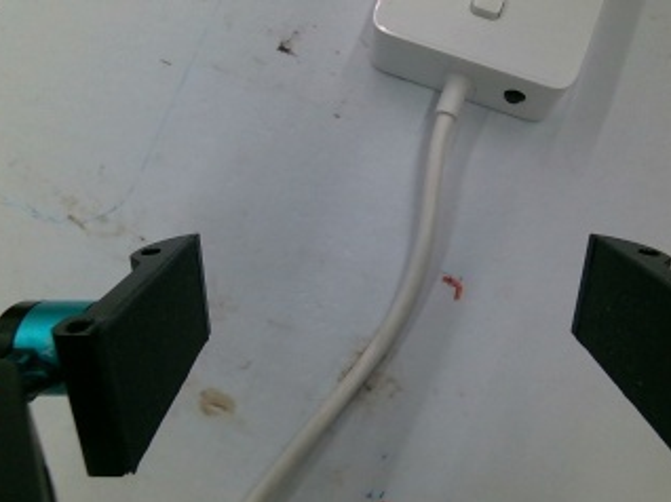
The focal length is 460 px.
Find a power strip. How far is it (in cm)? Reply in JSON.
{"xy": [513, 43], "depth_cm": 18.0}
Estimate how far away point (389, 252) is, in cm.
19.9
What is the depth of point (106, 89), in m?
0.22
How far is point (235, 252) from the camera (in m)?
0.20
